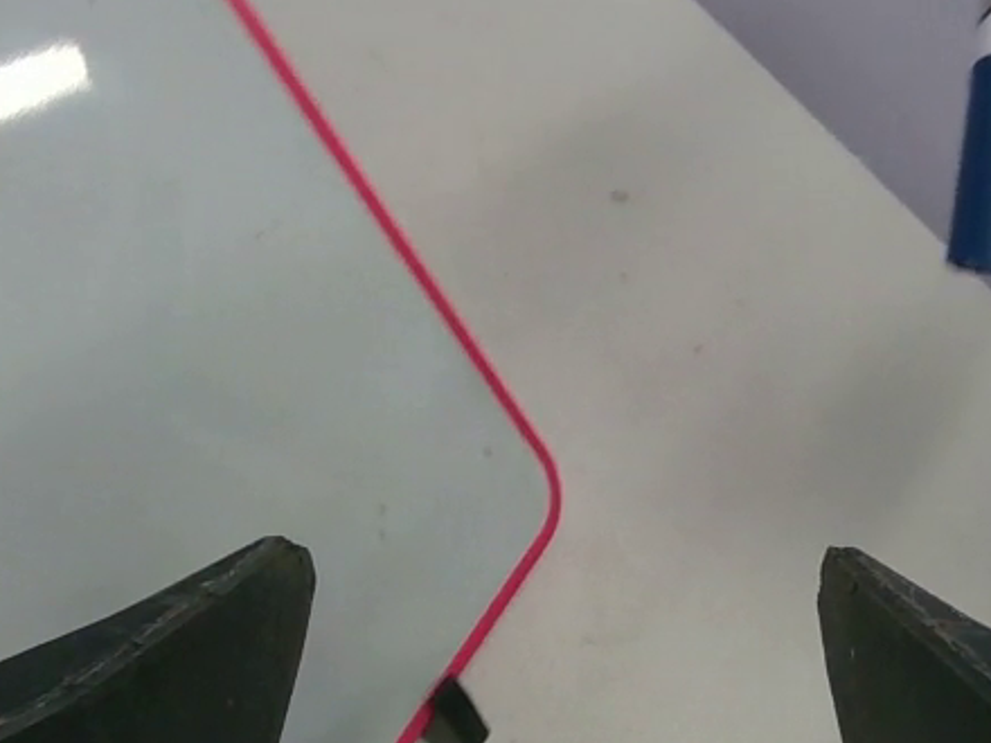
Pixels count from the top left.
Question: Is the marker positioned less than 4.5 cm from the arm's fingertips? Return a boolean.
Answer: false

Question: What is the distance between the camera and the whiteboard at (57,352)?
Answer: 25.0 cm

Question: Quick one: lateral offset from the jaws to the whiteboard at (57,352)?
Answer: 13.4 cm to the left

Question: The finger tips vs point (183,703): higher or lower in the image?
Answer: higher

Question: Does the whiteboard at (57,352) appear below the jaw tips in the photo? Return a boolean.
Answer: false

